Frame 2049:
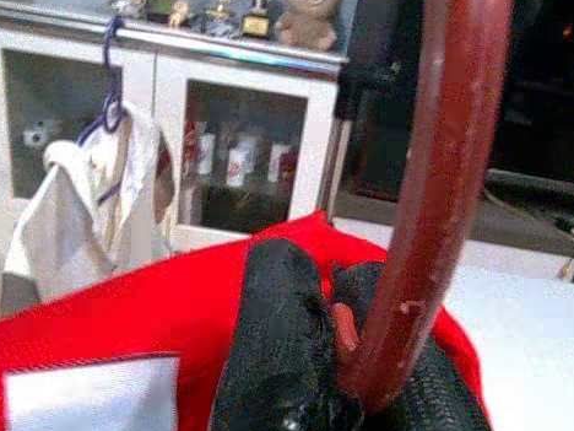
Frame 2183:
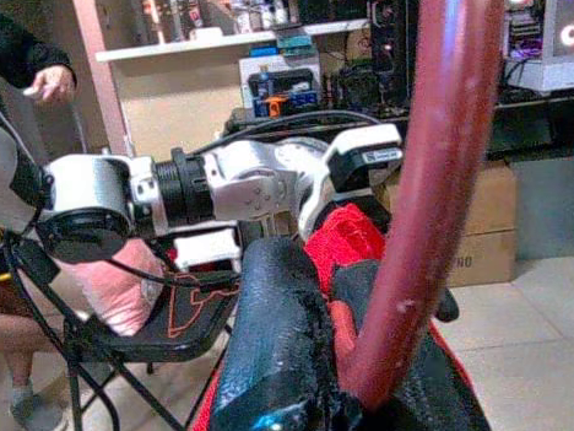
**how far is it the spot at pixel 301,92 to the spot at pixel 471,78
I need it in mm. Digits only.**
1703

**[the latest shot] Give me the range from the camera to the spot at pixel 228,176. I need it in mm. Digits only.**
395

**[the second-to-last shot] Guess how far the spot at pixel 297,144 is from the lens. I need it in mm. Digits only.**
973

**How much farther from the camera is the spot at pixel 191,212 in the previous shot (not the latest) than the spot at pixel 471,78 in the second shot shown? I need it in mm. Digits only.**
976

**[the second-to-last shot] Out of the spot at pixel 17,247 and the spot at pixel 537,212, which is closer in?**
spot at pixel 17,247

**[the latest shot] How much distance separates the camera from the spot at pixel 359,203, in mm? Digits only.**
361

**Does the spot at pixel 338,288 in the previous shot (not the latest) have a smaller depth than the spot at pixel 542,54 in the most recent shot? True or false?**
true

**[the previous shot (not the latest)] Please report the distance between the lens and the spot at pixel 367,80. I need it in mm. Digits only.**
471

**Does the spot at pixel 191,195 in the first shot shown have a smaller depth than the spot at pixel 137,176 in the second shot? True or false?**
false

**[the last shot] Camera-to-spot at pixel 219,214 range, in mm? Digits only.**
409

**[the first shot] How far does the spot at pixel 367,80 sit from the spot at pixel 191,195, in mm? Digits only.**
616

